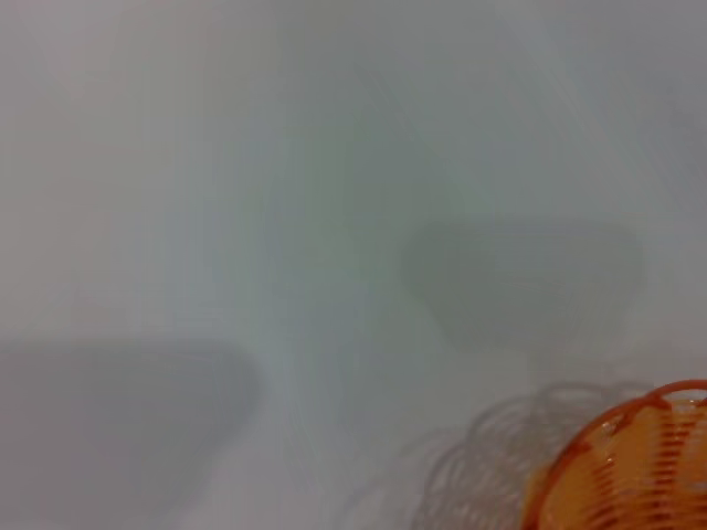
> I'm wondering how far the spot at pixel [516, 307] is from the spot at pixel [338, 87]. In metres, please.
0.117 metres
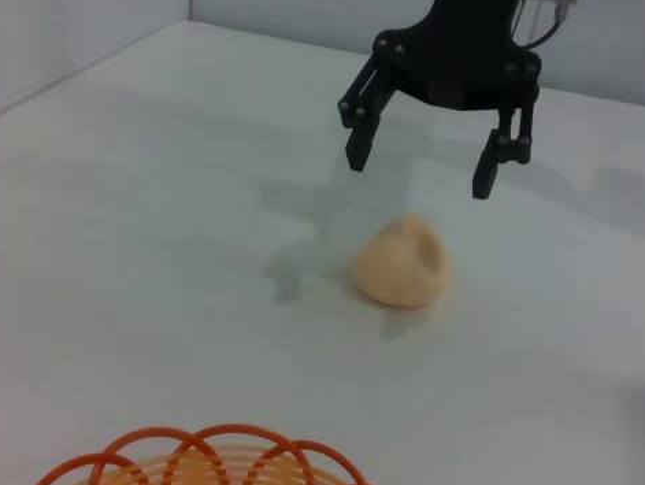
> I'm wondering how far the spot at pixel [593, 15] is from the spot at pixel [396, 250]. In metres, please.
0.508 metres
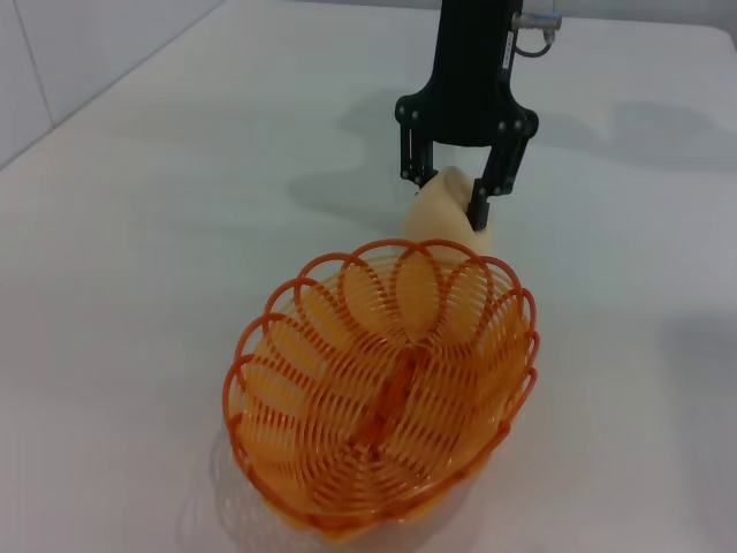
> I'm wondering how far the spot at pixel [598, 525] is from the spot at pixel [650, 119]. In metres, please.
0.409 metres
